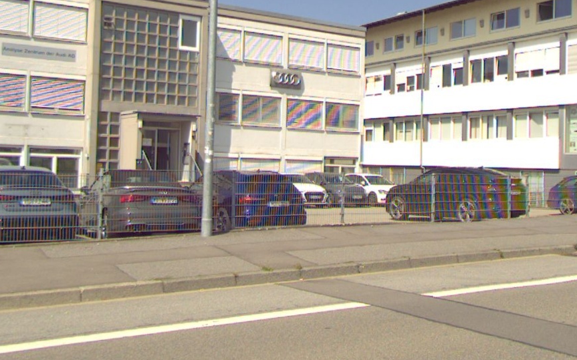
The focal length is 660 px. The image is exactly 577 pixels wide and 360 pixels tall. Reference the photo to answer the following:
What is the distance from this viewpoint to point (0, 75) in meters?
30.9

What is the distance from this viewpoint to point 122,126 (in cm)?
2748

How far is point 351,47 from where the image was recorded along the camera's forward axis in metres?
36.0

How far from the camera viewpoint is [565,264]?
10.1m

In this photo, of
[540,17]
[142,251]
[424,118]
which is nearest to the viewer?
[142,251]

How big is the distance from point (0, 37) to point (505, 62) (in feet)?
90.2

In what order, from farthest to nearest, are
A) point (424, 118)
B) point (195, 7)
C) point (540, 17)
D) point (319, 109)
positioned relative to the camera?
point (424, 118) → point (540, 17) → point (319, 109) → point (195, 7)

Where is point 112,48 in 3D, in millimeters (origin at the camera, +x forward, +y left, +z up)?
(27869, 7594, 5443)

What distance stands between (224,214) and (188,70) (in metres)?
17.9

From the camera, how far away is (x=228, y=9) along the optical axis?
104 feet

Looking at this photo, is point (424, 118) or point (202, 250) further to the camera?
point (424, 118)

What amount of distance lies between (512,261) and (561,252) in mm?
1864

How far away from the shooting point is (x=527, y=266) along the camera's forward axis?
9.81m

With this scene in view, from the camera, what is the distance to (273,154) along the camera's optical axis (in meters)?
33.5

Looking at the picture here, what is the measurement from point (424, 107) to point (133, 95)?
876 inches

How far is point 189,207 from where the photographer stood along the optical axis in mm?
12198

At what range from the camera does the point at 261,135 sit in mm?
33065

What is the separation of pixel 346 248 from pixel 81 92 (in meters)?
20.8

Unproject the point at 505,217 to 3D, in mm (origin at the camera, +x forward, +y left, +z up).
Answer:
(15440, -4987, -817)

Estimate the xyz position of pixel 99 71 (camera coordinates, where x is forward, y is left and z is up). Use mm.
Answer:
(27645, 8077, 4438)

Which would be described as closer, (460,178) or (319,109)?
(460,178)

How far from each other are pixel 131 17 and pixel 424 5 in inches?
902

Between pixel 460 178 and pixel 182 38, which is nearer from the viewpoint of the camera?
pixel 460 178
